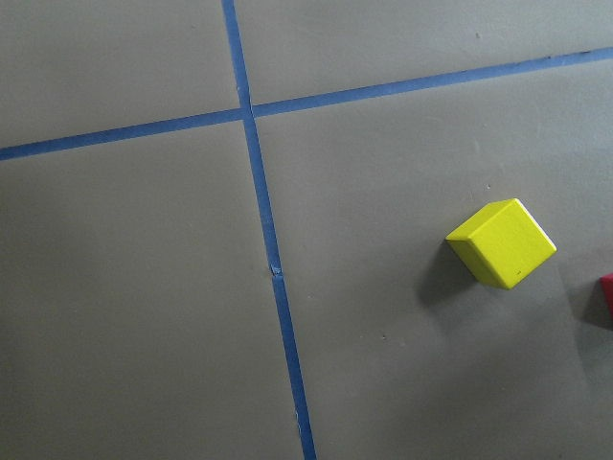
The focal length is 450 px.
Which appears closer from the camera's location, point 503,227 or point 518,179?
point 503,227

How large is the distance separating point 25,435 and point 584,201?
49.4 cm

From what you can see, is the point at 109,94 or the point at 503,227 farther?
the point at 109,94

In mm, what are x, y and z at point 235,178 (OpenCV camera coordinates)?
(-59, -44, 364)

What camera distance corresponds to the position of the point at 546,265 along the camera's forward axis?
37.5 cm

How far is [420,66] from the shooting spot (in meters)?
0.38

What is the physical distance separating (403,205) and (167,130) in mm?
203

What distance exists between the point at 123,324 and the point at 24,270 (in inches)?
3.48

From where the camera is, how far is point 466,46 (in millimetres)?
378

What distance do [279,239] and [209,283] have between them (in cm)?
6.6

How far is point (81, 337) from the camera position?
352 millimetres

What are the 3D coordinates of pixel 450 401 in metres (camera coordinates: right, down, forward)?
(0.118, 0.139, 0.366)

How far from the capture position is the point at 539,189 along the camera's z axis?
37.7cm

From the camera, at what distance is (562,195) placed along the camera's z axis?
37.8 cm

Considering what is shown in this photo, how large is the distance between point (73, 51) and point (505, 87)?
35.9cm

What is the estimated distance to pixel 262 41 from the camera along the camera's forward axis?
36.9 cm

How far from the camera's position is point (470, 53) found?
37.8cm

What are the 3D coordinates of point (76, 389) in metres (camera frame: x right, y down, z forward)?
(-0.182, 0.124, 0.350)

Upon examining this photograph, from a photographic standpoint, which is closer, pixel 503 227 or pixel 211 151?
pixel 503 227

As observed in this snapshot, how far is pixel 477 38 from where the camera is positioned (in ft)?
1.24

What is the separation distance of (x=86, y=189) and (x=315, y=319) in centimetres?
21.2
